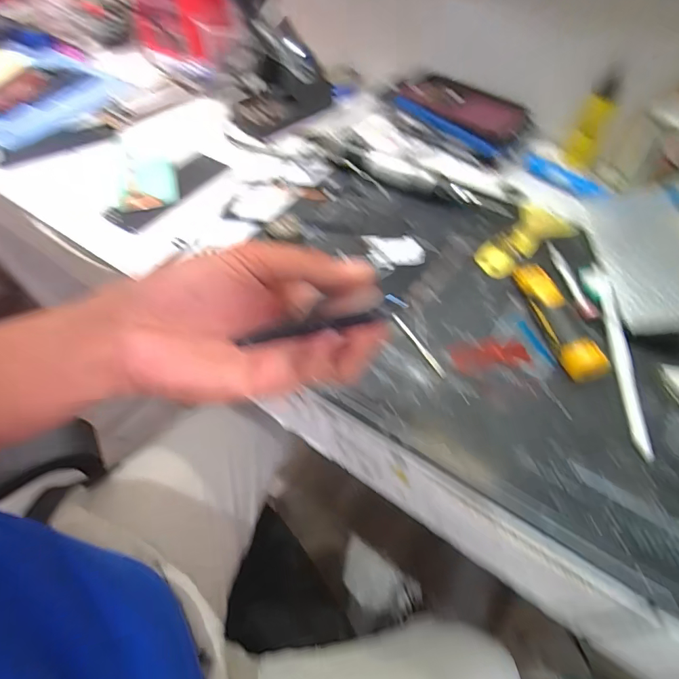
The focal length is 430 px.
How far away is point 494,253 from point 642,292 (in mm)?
144

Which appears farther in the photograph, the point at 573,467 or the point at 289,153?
the point at 289,153

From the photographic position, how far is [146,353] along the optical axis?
0.666ft

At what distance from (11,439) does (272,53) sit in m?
0.543

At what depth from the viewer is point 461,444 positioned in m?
0.339

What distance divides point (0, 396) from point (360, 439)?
0.248 meters

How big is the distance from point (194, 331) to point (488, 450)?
9.54 inches

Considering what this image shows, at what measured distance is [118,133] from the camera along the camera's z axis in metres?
0.611

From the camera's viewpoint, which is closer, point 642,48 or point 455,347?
point 455,347

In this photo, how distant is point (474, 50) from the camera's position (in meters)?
0.595

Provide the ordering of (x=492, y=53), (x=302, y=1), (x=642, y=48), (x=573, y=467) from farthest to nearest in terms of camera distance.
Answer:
(x=302, y=1)
(x=492, y=53)
(x=642, y=48)
(x=573, y=467)

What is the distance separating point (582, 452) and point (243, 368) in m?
0.271

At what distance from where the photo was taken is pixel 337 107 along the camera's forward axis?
63.3 cm

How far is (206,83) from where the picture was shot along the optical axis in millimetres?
674

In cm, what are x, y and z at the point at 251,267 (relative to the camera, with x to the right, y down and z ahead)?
(-4.3, -3.5, 21.1)

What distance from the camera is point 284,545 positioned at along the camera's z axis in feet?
1.988

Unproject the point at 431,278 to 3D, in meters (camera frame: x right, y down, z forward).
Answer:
(0.095, -0.062, 0.441)

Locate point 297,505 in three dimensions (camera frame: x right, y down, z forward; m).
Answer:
(-0.107, 0.427, 1.100)

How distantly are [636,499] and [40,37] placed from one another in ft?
3.533

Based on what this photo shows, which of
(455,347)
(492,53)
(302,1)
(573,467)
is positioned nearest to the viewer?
(573,467)

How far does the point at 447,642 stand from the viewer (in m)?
0.454

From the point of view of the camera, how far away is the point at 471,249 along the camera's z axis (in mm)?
467

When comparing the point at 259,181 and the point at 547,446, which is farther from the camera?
the point at 259,181
